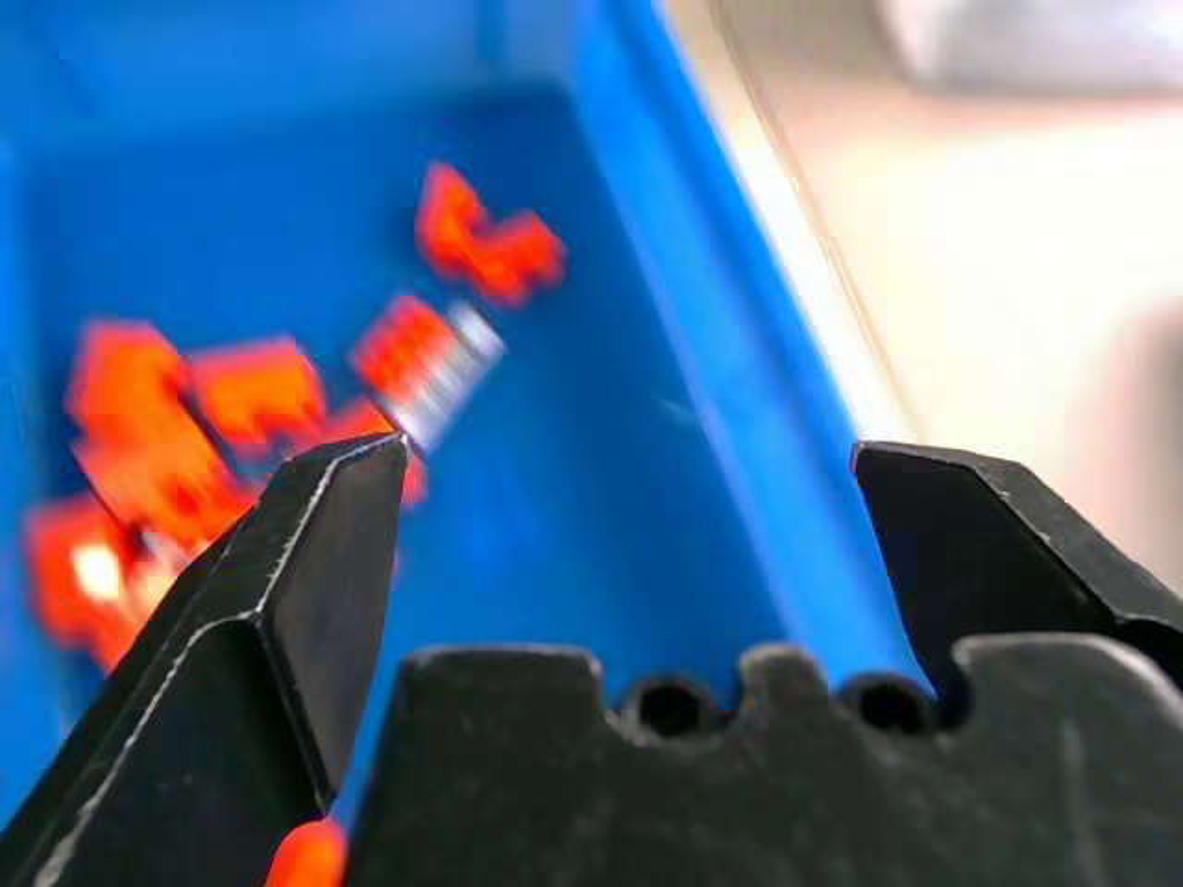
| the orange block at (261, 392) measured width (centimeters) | 3.4 |
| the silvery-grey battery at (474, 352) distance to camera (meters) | 0.244 |
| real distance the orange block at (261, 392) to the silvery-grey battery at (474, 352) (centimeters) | 6.7 |
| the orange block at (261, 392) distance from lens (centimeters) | 21.8 |
